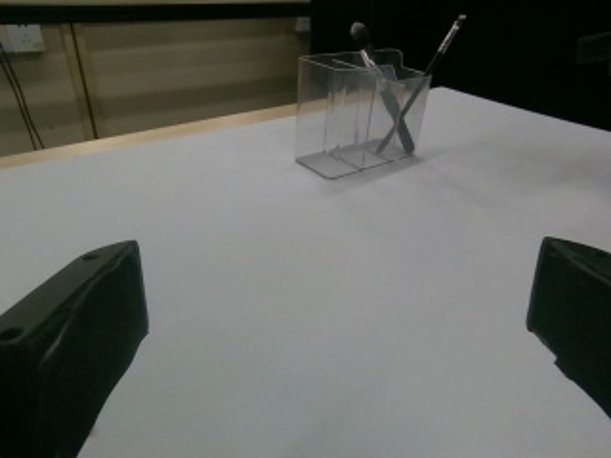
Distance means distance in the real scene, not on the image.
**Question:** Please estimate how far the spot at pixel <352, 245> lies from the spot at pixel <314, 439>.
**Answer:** 15 centimetres or so.

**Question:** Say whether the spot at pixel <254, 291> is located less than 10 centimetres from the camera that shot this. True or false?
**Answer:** False.

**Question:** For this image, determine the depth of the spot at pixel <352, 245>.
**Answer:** Roughly 30 centimetres.

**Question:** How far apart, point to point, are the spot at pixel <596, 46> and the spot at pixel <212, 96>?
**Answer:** It comes to 144 centimetres.

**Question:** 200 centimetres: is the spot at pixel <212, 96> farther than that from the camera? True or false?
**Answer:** False.

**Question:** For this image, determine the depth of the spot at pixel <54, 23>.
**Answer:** I'd estimate 92 centimetres.

